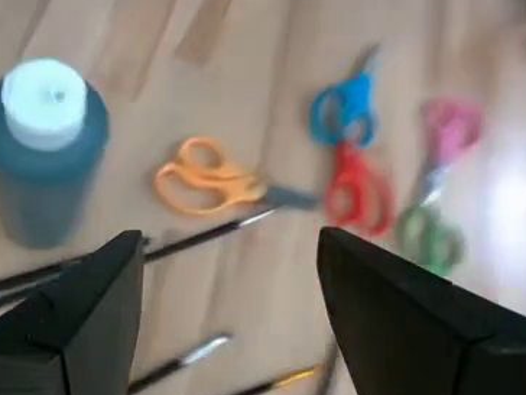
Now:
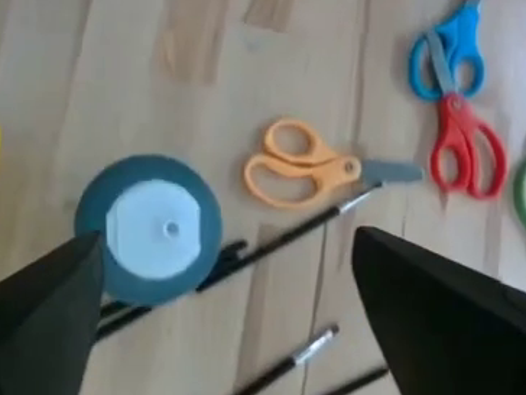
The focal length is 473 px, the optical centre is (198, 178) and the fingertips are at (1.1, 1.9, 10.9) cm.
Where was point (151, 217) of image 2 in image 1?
[40, 86]
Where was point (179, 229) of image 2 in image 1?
[65, 97]
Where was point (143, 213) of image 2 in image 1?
[33, 83]
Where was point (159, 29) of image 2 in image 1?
[98, 49]
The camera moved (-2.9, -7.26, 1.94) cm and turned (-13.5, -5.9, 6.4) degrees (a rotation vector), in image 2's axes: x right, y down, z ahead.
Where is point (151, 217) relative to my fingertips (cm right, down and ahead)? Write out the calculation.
Same point in image 1: (40, 86)
Lens distortion: small
Corrected for the turn = (40, 86) rotated by (13.5, 5.9, -6.4) degrees = (67, -16)
Disparity in y = -16 - 217 = -233 px
Pixels from centre = -16 - 178 = -194 px
Depth = (focal length × move down - pixels from centre × move ahead) / disparity = (473 × (-7.26) - (-194) × 1.94) / (-233) = (-3433.98 - (-376.36)) / (-233) = -3057.62 / (-233) = 13.1 cm
Right of the camera = (x - centre x) × depth / focal length = (151 - 198) × 13.1 / 473 = -1.3 cm
Down from the camera = (y - centre y) × depth / focal length = (217 - 178) × 13.1 / 473 = 1.1 cm
Offset = (right, down, depth) - fingertips = (-1.3, 1.1, 13.1) - (1.1, 1.9, 10.9) = (-2.4, -0.8, 2.2) cm
If I closed now, would that point be between the fingertips? no
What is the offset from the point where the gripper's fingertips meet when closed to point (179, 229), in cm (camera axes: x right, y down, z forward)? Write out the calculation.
Same point in image 1: (65, 97)
Lens distortion: small
Corrected for the turn = (65, 97) rotated by (13.5, 5.9, -6.4) degrees = (94, -7)
Disparity in y = -7 - 229 = -236 px
Pixels from centre = -7 - 178 = -185 px
Depth = (focal length × move down - pixels from centre × move ahead) / disparity = (473 × (-7.26) - (-185) × 1.94) / (-236) = (-3433.98 - (-358.9)) / (-236) = -3075.08 / (-236) = 13.0 cm
Right of the camera = (x - centre x) × depth / focal length = (179 - 198) × 13.0 / 473 = -0.5 cm
Down from the camera = (y - centre y) × depth / focal length = (229 - 178) × 13.0 / 473 = 1.4 cm
Offset = (right, down, depth) - fingertips = (-0.5, 1.4, 13.0) - (1.1, 1.9, 10.9) = (-1.6, -0.5, 2.1) cm
If I closed now, would that point be between the fingertips? no
